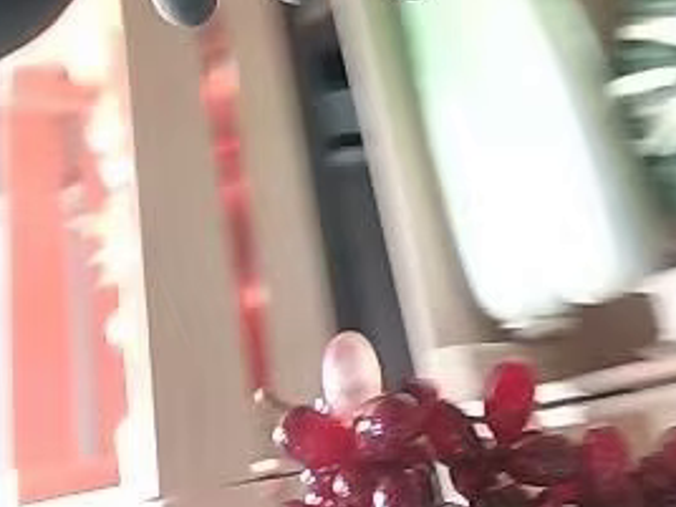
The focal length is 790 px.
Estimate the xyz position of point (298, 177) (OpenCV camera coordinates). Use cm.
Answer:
(-2.4, -4.8, 50.2)

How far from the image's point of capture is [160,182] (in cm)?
45.1

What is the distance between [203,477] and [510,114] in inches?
10.04

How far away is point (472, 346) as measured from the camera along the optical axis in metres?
0.45

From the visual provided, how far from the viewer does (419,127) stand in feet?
1.65

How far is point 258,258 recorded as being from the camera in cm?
46.8

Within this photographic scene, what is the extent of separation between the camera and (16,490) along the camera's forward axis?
715mm

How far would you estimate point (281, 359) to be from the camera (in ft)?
1.49

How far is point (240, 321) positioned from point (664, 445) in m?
0.23

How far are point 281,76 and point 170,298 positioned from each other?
0.18m

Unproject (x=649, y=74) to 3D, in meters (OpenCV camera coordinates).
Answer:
(0.162, -0.093, 0.405)

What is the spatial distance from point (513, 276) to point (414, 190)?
80mm

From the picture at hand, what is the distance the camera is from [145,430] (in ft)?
1.35

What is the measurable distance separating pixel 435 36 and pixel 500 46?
0.196 ft

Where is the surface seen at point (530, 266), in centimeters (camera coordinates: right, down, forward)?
(10.8, 0.7, 44.6)

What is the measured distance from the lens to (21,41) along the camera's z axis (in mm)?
63

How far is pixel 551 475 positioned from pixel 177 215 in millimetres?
248

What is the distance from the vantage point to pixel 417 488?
0.27m
